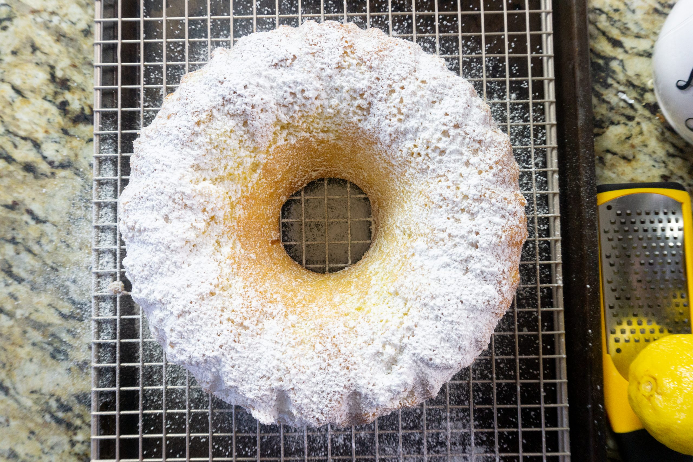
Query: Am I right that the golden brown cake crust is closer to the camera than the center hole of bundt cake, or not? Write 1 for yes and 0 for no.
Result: 1
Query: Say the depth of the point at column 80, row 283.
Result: ~0.340 m
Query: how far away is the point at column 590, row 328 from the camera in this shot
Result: ~0.310 m
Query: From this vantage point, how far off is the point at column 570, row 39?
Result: ~0.320 m
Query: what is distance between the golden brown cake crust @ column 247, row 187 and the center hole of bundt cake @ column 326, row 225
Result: ~0.078 m
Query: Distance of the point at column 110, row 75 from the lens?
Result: ~0.335 m
